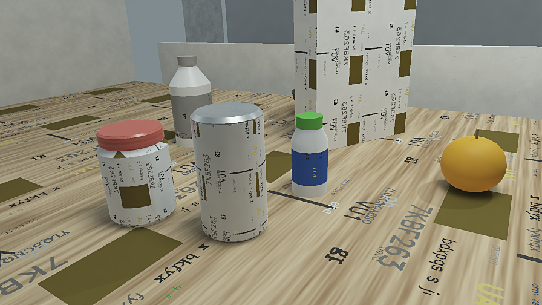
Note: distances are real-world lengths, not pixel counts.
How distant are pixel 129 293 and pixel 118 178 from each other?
0.115m

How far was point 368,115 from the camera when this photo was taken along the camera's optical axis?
23.49 inches

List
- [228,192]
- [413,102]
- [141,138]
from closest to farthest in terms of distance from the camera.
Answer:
[228,192]
[141,138]
[413,102]

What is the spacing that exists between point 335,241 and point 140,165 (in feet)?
0.654

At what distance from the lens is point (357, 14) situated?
531 mm

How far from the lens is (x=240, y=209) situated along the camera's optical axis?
1.112 feet

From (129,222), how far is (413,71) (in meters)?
0.782

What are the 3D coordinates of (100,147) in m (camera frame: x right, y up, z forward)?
(-0.170, 0.004, 0.373)

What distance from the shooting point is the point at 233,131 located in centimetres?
31.3

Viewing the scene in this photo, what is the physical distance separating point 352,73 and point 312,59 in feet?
0.233

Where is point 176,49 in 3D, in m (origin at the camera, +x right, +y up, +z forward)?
(-0.335, 0.367, 1.337)

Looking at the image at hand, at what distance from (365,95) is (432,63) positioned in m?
0.412

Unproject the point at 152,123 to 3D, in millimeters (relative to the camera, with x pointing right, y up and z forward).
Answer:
(-124, 31, 392)

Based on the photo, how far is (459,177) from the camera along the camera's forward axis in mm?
414

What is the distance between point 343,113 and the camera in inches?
22.46

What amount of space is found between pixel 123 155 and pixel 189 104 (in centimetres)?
25.0

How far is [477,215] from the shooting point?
15.18 inches

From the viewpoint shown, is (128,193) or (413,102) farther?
(413,102)

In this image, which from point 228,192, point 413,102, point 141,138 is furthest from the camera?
point 413,102

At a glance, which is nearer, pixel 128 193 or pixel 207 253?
pixel 207 253

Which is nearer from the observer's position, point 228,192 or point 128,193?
point 228,192

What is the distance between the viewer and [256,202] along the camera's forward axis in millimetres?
347

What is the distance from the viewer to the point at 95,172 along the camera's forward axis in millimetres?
531
